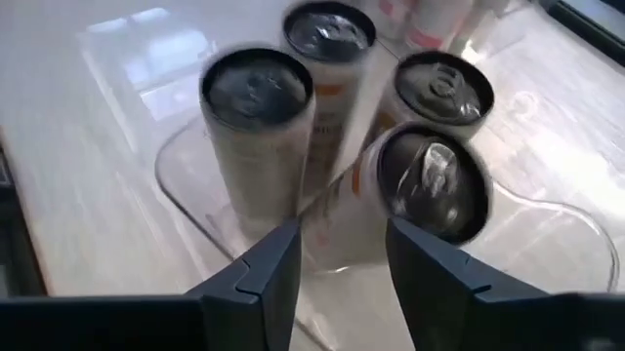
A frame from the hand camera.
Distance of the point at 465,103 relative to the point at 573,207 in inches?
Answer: approx. 10.7 inches
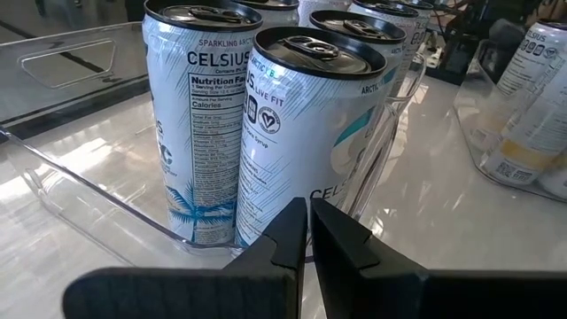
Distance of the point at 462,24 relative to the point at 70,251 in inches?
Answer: approx. 26.7 inches
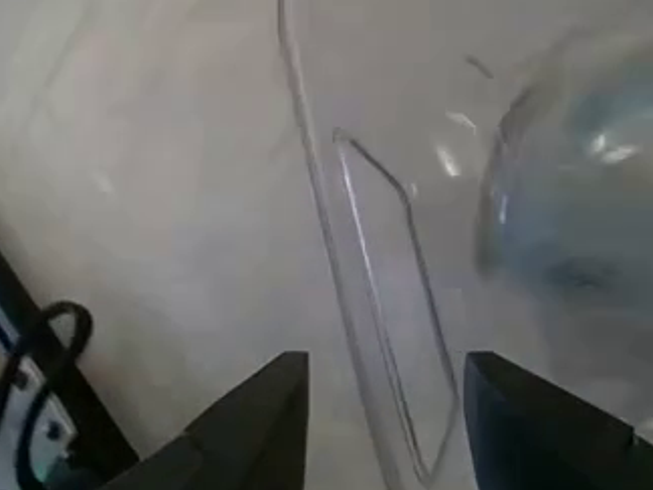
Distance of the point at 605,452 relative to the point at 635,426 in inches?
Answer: approx. 5.8 inches
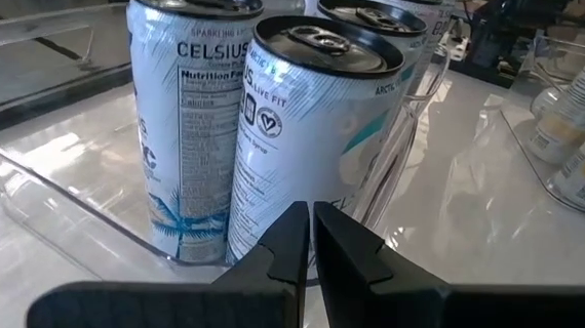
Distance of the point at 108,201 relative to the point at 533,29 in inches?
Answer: approx. 26.5 inches
